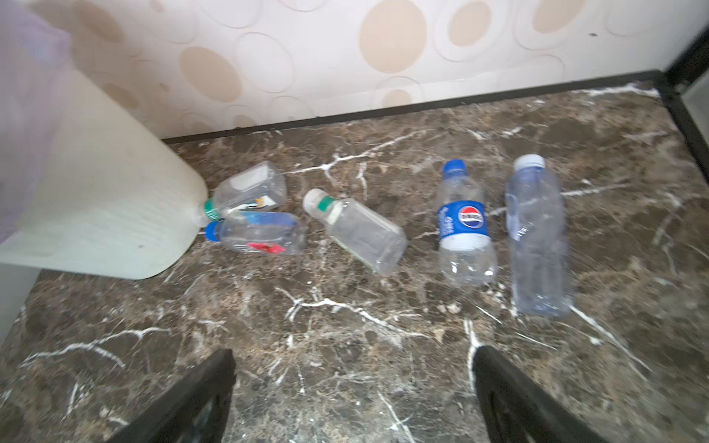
**Question:** Is the gripper going to be short of the bin at pixel 107,214 even after moving 12 centimeters in the direction it points?
**Answer:** Yes

**Question:** How far left or right should I steer the arm to line up with the bin at pixel 107,214? No need to be exact.
**Answer:** Left by 31 centimeters

**Question:** Quick one: depth of the square green-collared bottle at pixel 356,230? No need to be exact.
**Answer:** 32 centimeters

